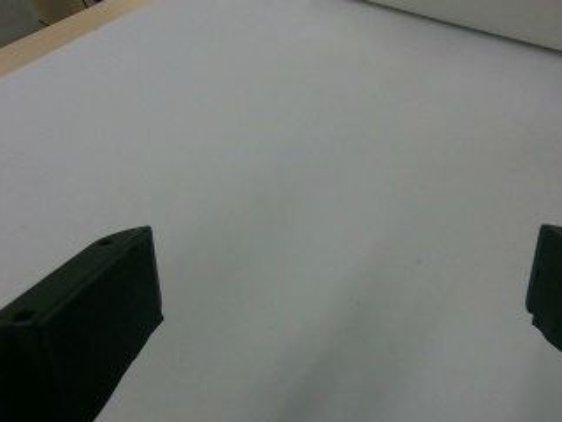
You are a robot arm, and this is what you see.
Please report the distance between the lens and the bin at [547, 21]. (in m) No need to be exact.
approximately 0.27m
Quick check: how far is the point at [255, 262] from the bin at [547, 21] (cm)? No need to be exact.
approximately 28cm
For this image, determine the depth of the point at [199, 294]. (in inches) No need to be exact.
approximately 8in
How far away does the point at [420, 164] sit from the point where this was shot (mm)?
approximately 233mm
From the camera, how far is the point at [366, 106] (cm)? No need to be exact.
approximately 27cm
